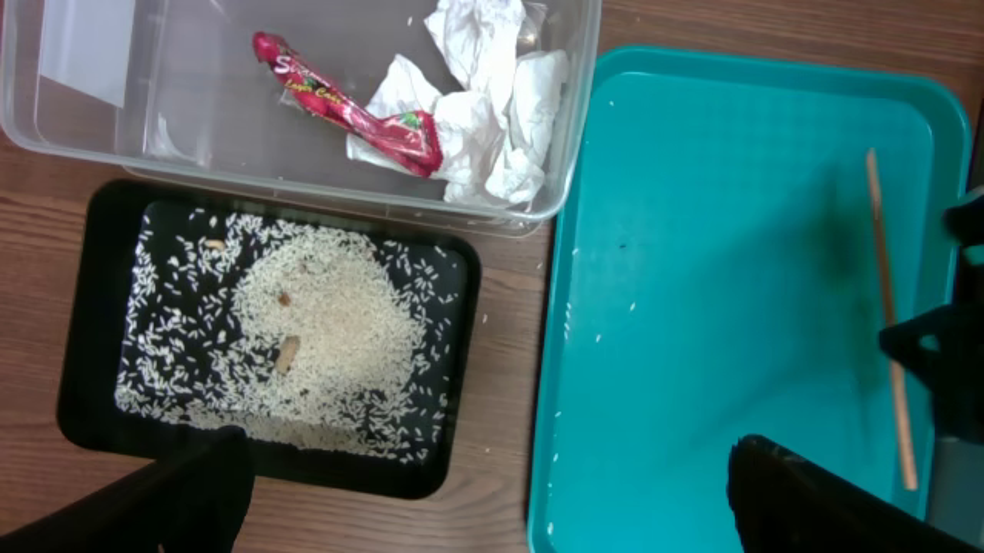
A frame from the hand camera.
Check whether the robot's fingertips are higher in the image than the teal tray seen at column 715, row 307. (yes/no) No
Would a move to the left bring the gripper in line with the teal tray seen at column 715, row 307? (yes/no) No
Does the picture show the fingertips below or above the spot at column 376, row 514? Above
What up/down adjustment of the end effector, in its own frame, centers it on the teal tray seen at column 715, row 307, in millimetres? 118 mm down
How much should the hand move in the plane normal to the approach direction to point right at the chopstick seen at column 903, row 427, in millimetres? 312 mm to the right, then 196 mm down
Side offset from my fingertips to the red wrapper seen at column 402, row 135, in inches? 2.5 in to the left
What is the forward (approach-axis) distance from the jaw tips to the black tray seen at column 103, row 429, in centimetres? 21.1 cm
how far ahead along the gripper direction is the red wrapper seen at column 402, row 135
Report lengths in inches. 11.0 in
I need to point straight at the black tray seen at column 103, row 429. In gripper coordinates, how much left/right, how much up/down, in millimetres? 292 mm to the left, then 193 mm down
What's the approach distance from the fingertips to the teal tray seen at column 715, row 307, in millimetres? 265 mm
